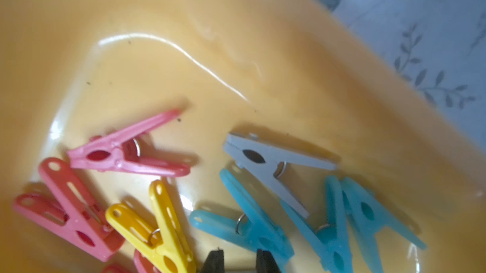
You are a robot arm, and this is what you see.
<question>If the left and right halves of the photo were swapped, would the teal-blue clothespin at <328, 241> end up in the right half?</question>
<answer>No</answer>
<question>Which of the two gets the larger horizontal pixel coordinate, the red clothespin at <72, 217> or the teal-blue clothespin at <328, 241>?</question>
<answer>The teal-blue clothespin</answer>
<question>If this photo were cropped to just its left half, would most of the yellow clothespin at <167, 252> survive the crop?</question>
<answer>Yes</answer>
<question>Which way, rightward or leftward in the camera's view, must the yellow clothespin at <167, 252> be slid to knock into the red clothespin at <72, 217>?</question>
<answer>Leftward</answer>
